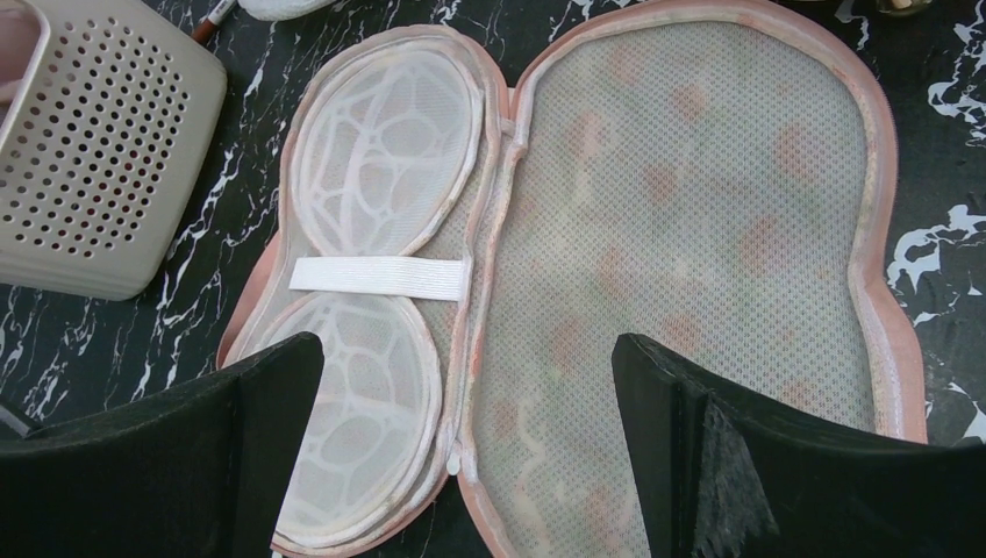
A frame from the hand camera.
Operator: Is the gripper currently to the right of the laundry bag located at [686, 257], so that it must move left?
Robot: nope
Operator: fingertips to the laundry bag located at [686, 257], forward component along the gripper's pointing direction only (mm)? Tell me briefly.
Robot: Looks like 81 mm.
